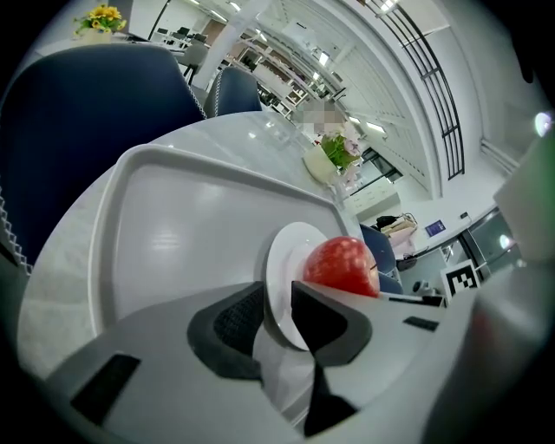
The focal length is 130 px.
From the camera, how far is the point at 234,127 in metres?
0.241

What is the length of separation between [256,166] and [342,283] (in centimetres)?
21.4

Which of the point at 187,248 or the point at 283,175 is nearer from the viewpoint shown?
the point at 187,248

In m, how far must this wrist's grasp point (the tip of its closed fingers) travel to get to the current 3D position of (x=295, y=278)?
0.036

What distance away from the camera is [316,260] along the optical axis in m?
0.122

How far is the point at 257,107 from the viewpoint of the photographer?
0.492 meters

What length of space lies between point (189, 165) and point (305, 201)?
0.199 meters

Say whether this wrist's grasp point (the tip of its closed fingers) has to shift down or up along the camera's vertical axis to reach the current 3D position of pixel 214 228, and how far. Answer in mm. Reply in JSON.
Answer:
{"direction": "up", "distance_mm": 46}

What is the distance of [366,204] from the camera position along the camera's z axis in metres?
3.345

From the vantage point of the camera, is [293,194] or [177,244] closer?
[177,244]

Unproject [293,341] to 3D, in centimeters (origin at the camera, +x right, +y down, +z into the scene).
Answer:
(1.8, 12.6, 10.7)

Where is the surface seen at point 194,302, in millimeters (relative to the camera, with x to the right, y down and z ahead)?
(-56, 57, 74)

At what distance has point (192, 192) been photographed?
0.357ft

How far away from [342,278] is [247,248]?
92 mm

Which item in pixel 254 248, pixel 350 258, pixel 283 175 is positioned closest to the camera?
pixel 350 258

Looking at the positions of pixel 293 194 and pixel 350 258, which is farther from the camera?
pixel 293 194

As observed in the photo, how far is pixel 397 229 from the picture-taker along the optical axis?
2.214 metres

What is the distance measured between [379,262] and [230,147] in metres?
0.924

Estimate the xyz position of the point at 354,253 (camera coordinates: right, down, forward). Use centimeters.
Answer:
(7.2, 3.1, 10.9)

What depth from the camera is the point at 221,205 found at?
0.124 metres

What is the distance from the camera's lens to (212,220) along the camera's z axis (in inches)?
4.37

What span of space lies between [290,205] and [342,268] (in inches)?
4.97

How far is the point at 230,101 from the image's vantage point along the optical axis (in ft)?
1.030

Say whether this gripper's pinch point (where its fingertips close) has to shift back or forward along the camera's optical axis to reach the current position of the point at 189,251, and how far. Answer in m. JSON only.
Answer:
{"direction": "back", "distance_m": 0.023}

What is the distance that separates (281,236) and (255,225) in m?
0.032

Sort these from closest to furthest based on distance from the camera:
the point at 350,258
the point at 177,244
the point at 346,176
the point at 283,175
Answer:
the point at 177,244
the point at 350,258
the point at 283,175
the point at 346,176

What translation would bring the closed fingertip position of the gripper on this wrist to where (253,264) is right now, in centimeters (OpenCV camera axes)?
(-2.9, -1.2, 1.0)
